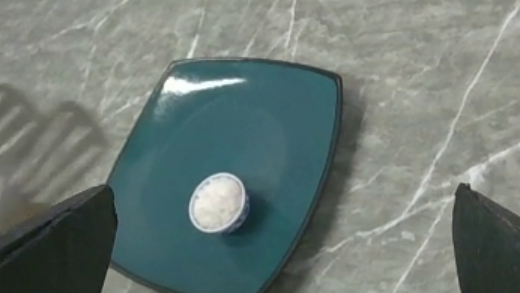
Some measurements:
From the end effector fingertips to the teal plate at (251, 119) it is 11.8 inches.
